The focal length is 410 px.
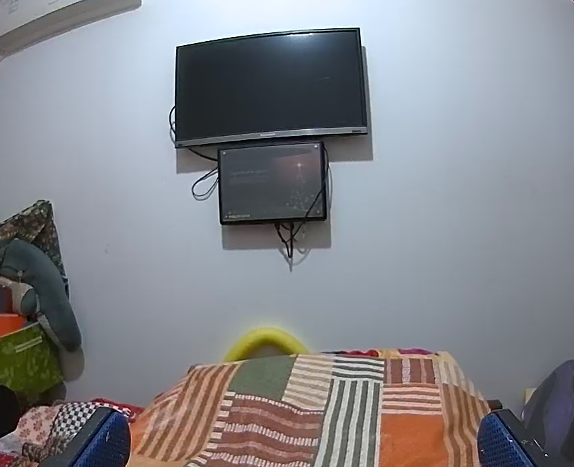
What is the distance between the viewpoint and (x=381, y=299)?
152.5cm

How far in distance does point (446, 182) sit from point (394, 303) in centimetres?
50.4

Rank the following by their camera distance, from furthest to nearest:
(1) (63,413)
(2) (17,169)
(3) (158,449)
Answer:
1. (2) (17,169)
2. (1) (63,413)
3. (3) (158,449)

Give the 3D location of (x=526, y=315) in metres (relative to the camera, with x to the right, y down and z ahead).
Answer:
(0.965, 0.302, 1.452)

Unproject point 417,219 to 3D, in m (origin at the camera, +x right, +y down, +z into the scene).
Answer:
(0.483, -0.060, 1.505)

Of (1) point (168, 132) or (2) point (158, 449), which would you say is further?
(1) point (168, 132)

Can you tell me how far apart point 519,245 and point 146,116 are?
1.589 meters

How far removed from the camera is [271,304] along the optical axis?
1577 millimetres

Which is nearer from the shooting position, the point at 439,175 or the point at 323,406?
the point at 323,406

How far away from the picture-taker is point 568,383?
121.7cm

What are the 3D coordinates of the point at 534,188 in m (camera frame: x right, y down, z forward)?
(0.973, -0.214, 1.445)

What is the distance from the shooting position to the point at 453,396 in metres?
0.722

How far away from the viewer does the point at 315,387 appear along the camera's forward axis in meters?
0.783

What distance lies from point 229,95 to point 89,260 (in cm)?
90.4

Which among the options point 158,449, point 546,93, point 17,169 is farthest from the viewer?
point 17,169

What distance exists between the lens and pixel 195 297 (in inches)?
63.44

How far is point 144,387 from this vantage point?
1643 mm

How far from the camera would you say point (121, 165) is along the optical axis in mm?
1643

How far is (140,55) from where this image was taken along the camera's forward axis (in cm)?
163.4

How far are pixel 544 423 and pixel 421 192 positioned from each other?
3.276 ft

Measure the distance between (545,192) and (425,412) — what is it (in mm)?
1204

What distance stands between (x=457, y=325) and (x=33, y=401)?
1.774m

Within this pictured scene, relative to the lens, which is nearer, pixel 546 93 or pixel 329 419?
pixel 329 419
